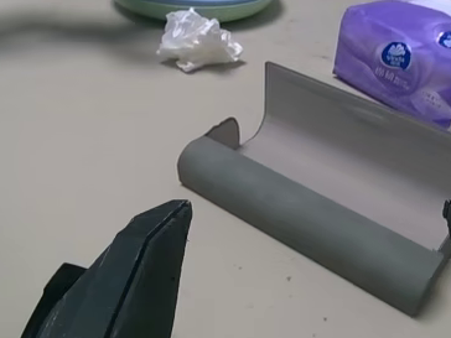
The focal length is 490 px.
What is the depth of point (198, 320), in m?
0.218
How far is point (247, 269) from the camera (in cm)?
24.5
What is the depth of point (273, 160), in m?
0.318
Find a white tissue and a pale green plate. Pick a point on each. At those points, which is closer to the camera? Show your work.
White tissue: pixel (195, 39), depth: about 40.2 cm
Pale green plate: pixel (154, 10), depth: about 47.3 cm
Comparison: 40.2 < 47.3
Closer: white tissue
